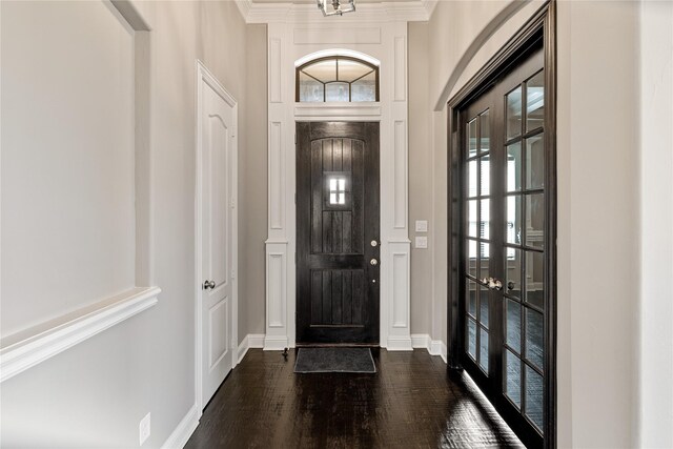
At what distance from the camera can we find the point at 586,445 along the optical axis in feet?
4.49

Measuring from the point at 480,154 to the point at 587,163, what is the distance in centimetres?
141

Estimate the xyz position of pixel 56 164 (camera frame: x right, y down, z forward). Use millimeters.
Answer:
(-965, -206, 1263)

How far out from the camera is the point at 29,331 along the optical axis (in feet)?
3.70

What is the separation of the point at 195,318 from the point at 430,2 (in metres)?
3.43

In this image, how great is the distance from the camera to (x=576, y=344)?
4.75 ft

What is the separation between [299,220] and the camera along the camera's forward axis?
375 cm

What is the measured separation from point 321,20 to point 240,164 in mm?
1689

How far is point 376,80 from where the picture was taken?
12.6 feet

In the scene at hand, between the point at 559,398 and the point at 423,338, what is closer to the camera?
the point at 559,398

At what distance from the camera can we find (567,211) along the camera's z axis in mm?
1526

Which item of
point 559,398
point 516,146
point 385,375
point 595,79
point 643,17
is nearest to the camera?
point 643,17

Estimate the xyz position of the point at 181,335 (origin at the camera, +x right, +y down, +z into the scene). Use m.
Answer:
(-0.91, 0.66, 2.16)

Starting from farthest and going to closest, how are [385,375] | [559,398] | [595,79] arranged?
[385,375]
[559,398]
[595,79]

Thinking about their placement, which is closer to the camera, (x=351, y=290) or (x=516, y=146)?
(x=516, y=146)

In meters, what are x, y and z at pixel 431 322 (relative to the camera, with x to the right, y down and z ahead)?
(0.95, 0.97, 3.65)

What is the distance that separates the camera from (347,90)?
12.5 ft

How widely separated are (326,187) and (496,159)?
1774 mm

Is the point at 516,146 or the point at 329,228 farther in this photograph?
the point at 329,228

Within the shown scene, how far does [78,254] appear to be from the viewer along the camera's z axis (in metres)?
1.38

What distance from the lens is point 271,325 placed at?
3.69m

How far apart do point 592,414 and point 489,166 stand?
1.63m

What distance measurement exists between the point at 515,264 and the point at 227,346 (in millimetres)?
2283
